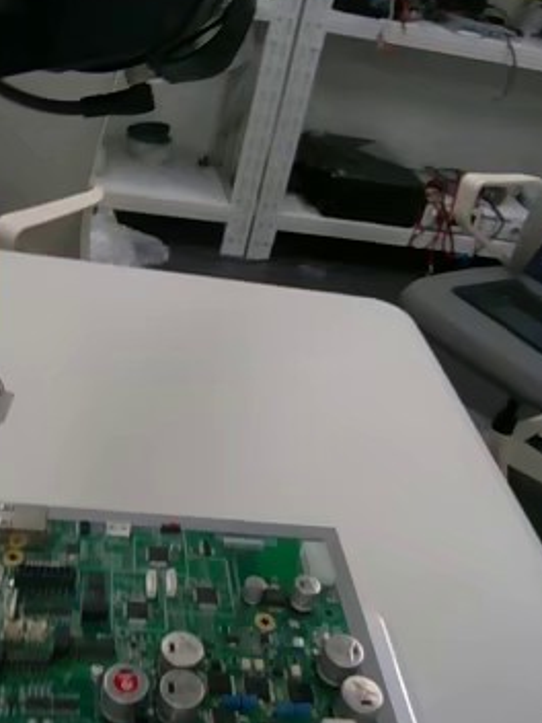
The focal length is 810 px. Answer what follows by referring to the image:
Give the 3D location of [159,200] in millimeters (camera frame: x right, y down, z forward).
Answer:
(-360, -515, 2582)

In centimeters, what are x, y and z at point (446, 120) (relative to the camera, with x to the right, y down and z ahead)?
(60.4, -83.7, 288.6)

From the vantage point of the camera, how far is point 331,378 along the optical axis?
869mm

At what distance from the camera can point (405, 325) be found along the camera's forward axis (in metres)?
1.025

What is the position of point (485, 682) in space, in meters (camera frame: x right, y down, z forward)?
(0.148, 0.223, 0.560)

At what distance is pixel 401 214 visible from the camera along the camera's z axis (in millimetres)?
2787

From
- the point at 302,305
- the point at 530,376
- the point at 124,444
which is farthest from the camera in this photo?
the point at 530,376

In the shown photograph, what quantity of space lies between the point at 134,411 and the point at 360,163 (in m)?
2.239

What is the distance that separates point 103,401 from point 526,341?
108.6 cm

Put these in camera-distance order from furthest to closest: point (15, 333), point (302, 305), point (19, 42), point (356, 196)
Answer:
point (356, 196)
point (302, 305)
point (15, 333)
point (19, 42)

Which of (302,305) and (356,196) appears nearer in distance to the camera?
(302,305)

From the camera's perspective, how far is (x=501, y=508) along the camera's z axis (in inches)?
29.15

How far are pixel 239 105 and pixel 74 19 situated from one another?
2.506 m

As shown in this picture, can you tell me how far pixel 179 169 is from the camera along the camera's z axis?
2.852 meters

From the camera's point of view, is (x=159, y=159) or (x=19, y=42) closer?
(x=19, y=42)

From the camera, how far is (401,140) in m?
2.906

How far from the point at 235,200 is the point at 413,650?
2192 millimetres

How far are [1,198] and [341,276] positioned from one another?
164.2cm

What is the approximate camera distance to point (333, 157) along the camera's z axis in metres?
2.793

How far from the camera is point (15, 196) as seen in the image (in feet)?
4.346

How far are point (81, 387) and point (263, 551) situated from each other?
392mm

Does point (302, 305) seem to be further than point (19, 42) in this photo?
Yes

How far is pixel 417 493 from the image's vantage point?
0.728 metres
